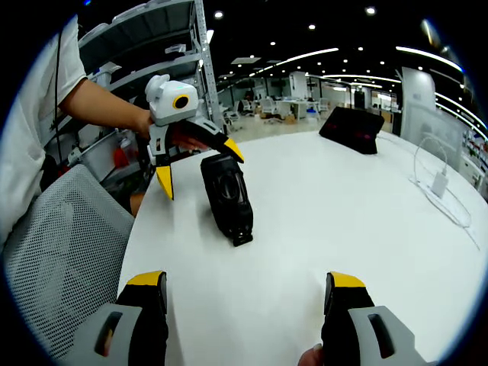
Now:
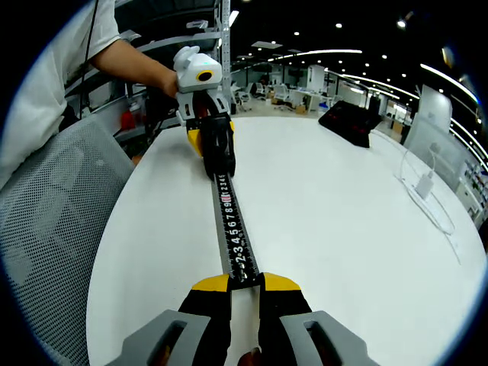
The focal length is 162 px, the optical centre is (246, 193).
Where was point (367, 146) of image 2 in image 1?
[374, 152]
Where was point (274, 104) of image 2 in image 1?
[264, 119]
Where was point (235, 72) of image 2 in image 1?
[220, 92]
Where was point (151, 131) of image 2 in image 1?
[146, 166]
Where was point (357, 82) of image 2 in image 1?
[339, 80]
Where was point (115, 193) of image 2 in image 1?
[117, 251]
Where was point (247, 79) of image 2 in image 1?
[232, 98]
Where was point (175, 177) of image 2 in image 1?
[182, 233]
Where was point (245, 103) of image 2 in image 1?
[235, 122]
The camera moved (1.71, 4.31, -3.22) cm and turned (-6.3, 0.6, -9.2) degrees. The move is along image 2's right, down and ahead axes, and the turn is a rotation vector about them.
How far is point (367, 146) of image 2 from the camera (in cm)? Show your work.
In image 1: (374, 152)
Lens distortion: too large to triangulate
Depth ≈ 37.8 cm
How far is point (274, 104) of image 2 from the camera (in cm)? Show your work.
In image 1: (264, 119)
Lens distortion: too large to triangulate
Depth ≈ 405.5 cm
